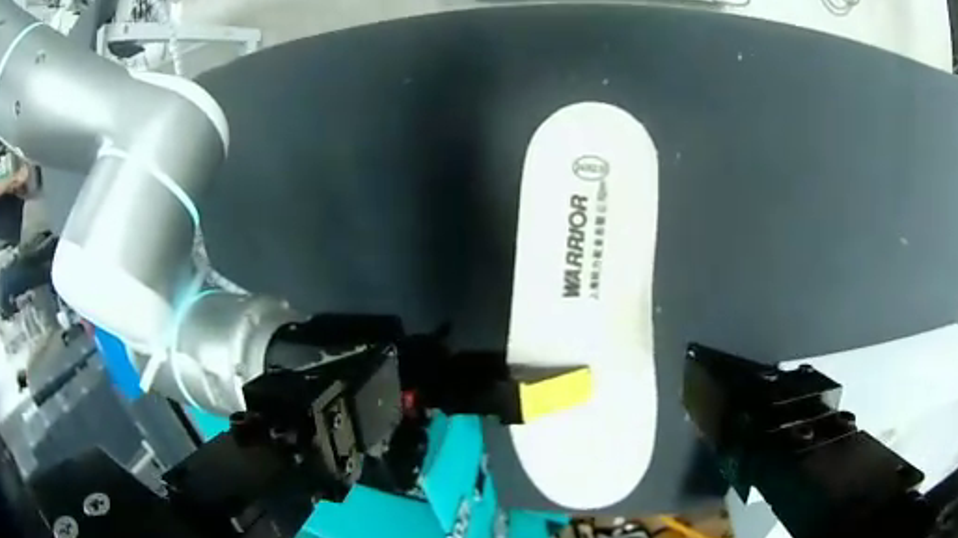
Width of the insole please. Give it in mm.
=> About 70 mm.
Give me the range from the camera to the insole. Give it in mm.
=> The insole sits about 189 mm away.
